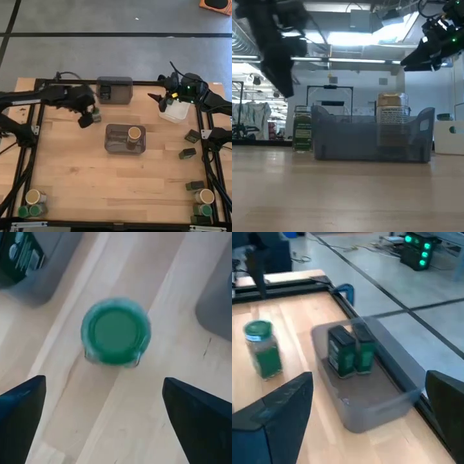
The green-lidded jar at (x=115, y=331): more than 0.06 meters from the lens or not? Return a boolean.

True

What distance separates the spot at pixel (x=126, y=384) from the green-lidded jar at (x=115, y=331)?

It comes to 0.117 meters.

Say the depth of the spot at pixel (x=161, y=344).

Approximately 0.242 meters.

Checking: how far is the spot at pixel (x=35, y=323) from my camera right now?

0.238 meters.

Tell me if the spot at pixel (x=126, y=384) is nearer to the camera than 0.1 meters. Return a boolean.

False

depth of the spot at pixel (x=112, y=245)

The depth is 0.249 meters.

